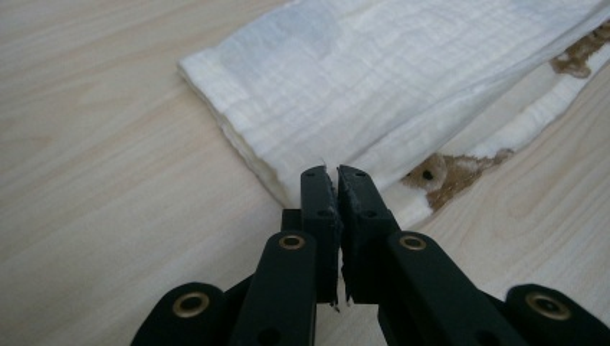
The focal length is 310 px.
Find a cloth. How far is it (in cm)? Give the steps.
Position in the image: (367, 84)
Edge pixels: (215, 113), (560, 113)
Apparent size = 560 - 215 = 345 px
Actual size ≈ 19.0 cm
Depth = focal length * actual size / apparent size = 310 * 19.0 / 345 = 17.1 cm
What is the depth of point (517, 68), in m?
0.18
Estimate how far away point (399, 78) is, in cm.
18.0
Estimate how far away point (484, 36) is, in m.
0.20
